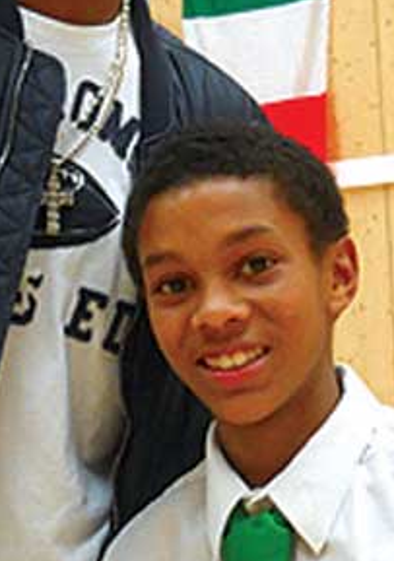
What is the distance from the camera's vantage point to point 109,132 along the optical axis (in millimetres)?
2007

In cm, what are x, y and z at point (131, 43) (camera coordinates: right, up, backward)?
(-9, 31, -209)

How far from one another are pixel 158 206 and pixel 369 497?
405 mm

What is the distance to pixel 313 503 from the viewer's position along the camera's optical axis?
1771 mm

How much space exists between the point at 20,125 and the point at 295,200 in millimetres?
338

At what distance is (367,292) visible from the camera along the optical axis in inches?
352

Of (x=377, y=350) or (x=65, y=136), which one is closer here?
(x=65, y=136)

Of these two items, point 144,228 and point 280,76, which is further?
point 280,76

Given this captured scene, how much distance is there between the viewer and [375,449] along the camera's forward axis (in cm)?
181

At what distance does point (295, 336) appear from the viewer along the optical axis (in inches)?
72.8

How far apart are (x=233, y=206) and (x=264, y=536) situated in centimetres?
38

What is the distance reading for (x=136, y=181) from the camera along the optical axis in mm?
1945

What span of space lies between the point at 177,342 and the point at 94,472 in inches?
8.4

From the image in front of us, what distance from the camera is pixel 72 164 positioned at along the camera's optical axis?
195 centimetres

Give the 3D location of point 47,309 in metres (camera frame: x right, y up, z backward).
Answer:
(-0.17, -0.03, -1.86)

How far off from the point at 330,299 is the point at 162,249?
23 centimetres

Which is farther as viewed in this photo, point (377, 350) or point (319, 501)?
point (377, 350)

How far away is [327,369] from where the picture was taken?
1908 millimetres

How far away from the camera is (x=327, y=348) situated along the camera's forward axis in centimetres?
190

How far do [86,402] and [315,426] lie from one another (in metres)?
0.27

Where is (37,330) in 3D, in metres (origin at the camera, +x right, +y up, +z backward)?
(-0.18, -0.06, -1.85)
